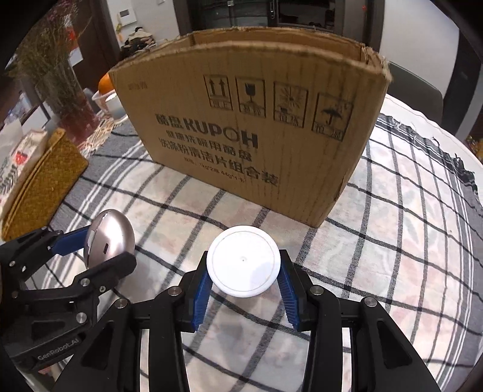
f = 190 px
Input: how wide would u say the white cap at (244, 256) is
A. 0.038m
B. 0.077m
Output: A
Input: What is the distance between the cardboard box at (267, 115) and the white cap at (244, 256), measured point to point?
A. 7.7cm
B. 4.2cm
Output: A
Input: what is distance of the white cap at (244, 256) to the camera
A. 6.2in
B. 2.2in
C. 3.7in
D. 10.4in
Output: C
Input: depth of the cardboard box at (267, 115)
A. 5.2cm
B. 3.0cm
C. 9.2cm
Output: C
